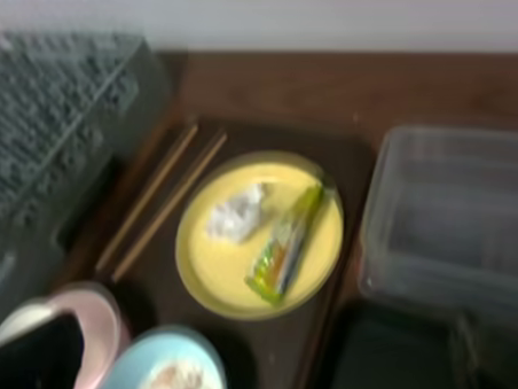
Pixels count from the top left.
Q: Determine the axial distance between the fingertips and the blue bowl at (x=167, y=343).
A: 19.2 centimeters from the fingertips.
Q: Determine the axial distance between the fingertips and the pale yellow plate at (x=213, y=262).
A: 28.4 centimeters from the fingertips.
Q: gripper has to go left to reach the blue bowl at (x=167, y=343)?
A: yep
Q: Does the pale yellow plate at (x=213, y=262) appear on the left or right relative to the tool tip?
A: Left, I think.
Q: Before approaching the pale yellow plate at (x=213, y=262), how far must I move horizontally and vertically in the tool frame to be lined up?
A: It's 5.2 centimeters left and 16.2 centimeters down in the gripper's frame.
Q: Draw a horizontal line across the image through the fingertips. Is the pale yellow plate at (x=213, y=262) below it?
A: Nope.
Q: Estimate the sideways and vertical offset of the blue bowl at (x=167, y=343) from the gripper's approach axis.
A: Aligning the claw with the blue bowl at (x=167, y=343) in gripper coordinates takes 8.6 centimeters left and 19.3 centimeters down.
